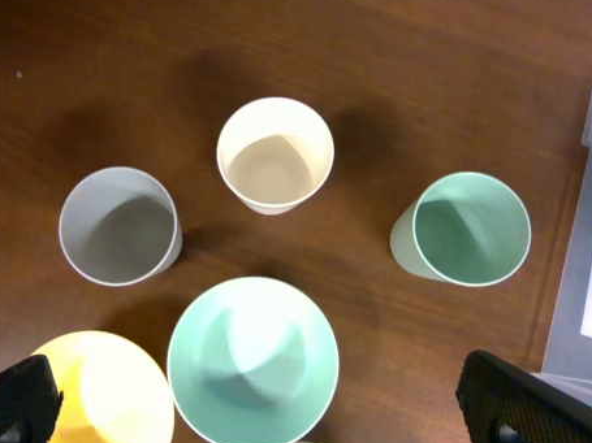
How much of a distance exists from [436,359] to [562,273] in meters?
0.132

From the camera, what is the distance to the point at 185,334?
30.5 centimetres

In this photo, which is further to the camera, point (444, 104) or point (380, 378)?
point (444, 104)

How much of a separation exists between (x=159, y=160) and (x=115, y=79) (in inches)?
3.46

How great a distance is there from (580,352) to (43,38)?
542 mm

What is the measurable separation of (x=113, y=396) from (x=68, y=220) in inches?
5.96

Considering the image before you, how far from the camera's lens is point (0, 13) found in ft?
1.228

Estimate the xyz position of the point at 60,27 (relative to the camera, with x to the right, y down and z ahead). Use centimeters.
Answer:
(-21.9, -18.1, 37.6)

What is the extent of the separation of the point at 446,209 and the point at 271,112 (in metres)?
0.164

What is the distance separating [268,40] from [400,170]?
0.169 metres

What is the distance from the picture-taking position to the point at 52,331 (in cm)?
32.9

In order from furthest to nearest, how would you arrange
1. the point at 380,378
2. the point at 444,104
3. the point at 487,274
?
the point at 444,104, the point at 380,378, the point at 487,274

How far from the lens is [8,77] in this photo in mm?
364

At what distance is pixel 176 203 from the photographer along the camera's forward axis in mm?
356

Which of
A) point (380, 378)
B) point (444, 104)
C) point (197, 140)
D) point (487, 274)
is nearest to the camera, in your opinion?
point (487, 274)

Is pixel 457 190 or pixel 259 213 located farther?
pixel 259 213

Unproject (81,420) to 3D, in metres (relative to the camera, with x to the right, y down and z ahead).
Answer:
(-0.169, 0.157, 0.317)

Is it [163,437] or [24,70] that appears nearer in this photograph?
[163,437]

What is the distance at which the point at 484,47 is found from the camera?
405 millimetres

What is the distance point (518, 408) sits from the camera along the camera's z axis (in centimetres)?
7.8

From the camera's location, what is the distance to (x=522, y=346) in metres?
0.358

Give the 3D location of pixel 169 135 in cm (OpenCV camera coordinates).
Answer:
(-11.2, -7.6, 36.6)

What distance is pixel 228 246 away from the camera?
353mm
